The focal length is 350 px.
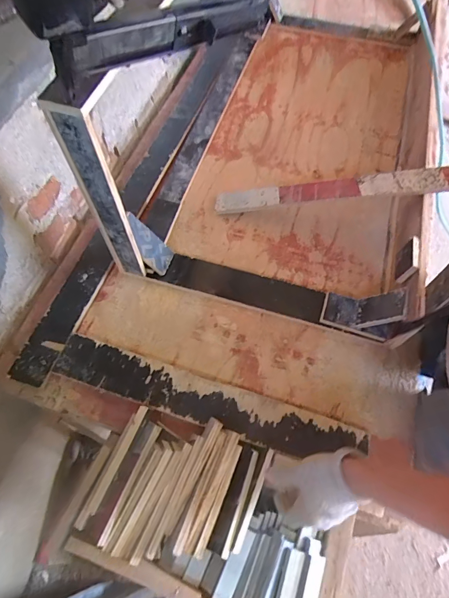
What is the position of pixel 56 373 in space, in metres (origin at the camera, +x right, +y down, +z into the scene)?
(-0.314, 0.139, 0.661)

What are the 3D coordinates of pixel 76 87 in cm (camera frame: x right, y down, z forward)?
(-17.2, -24.6, 41.2)

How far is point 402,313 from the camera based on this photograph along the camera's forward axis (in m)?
0.628

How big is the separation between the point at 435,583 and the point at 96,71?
1496mm

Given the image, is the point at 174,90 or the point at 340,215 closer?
the point at 340,215

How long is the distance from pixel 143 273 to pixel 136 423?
1.051ft

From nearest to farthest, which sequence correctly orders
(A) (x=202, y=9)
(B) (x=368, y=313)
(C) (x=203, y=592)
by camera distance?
(A) (x=202, y=9), (C) (x=203, y=592), (B) (x=368, y=313)

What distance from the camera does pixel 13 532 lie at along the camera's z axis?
0.894 meters

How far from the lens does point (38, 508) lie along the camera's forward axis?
3.252ft

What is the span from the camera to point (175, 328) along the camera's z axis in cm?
72.7

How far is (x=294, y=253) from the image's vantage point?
0.822 m

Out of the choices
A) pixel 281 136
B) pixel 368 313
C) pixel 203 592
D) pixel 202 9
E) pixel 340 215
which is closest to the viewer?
pixel 202 9

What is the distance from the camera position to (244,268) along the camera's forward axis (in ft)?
2.619

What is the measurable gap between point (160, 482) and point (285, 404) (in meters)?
0.252

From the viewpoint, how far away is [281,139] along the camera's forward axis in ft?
3.315

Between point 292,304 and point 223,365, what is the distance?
7.58 inches

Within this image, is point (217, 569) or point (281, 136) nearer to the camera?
point (217, 569)

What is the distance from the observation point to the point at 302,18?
133.3 centimetres

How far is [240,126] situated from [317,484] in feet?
3.084

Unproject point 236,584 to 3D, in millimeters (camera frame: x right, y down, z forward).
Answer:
(18, 425, 527)

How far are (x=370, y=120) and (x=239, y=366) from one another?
2.802 feet

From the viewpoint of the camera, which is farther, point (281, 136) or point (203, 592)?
point (281, 136)

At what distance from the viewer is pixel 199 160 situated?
95.1 centimetres
